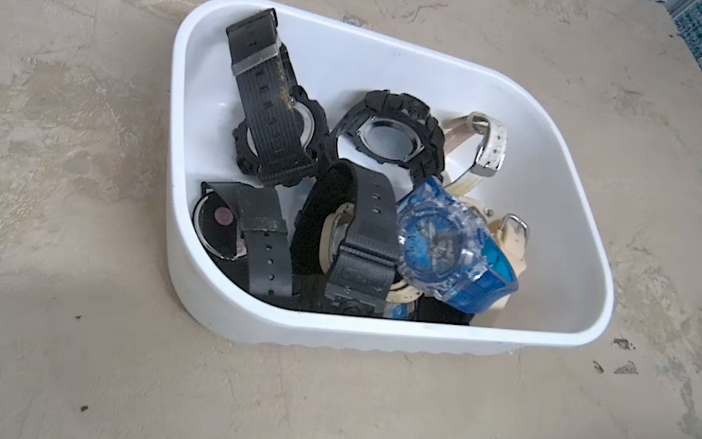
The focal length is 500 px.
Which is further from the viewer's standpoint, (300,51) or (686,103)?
(686,103)

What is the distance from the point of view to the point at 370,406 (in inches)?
10.21

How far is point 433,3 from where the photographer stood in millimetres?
479

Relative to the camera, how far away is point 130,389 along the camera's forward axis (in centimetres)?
20.0

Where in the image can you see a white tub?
[553, 202]

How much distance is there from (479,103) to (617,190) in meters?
0.207

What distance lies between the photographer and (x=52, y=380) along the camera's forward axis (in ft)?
0.606

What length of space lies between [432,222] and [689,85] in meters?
0.580

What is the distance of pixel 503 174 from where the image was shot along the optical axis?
372 millimetres

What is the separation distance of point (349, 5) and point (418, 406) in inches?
11.49

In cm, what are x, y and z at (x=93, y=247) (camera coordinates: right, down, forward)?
(-12.4, 1.2, 22.0)

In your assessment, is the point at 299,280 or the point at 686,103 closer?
the point at 299,280

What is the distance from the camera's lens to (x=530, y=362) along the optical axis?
0.335m

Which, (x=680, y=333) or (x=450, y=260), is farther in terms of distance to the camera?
(x=680, y=333)

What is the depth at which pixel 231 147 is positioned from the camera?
0.284 m

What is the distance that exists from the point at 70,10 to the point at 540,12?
1.532 feet

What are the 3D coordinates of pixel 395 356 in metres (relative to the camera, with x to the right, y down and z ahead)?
(0.022, 0.072, 0.282)

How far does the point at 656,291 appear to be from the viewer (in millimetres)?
444
